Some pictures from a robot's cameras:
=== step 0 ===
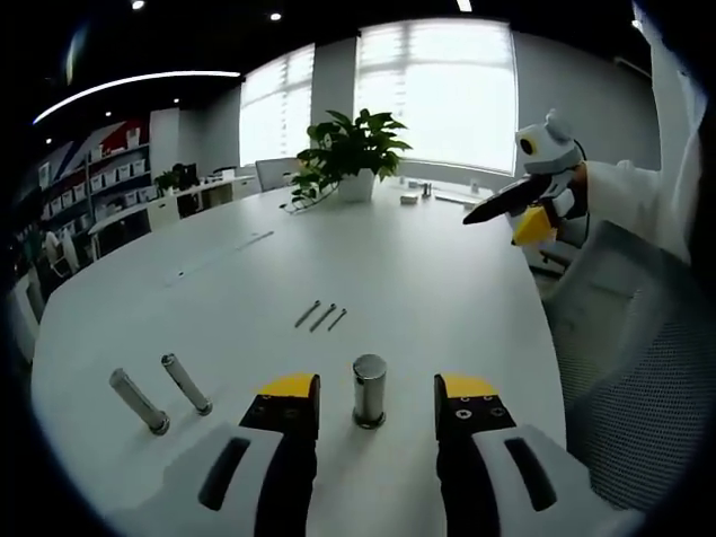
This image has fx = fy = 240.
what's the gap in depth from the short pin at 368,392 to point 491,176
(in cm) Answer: 182.4 cm
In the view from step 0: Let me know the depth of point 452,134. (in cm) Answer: 201.3 cm
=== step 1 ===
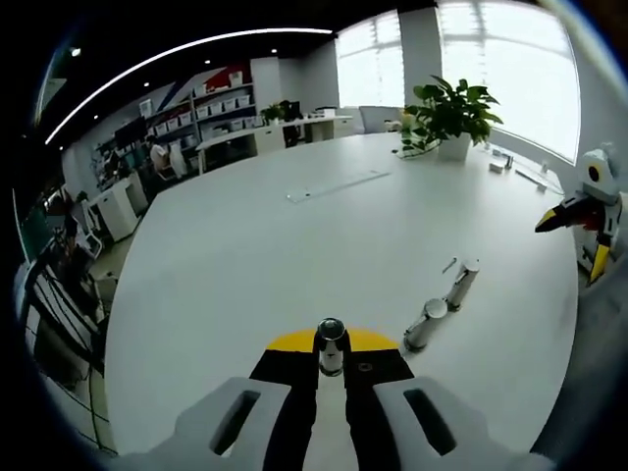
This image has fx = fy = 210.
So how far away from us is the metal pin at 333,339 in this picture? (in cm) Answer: 9.5 cm
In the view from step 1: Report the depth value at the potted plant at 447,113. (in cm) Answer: 60.2 cm
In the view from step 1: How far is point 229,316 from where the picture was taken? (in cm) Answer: 22.0 cm
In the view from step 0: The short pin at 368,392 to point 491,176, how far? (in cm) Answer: 243.7 cm
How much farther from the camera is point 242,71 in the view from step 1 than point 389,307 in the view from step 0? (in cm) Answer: 318.4 cm
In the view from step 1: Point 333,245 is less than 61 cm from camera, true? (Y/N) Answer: Y
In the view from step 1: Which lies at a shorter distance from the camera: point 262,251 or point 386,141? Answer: Point 262,251
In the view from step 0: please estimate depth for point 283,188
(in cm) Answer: 129.6 cm
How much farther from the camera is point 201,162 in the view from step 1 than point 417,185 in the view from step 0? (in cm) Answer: 106.4 cm
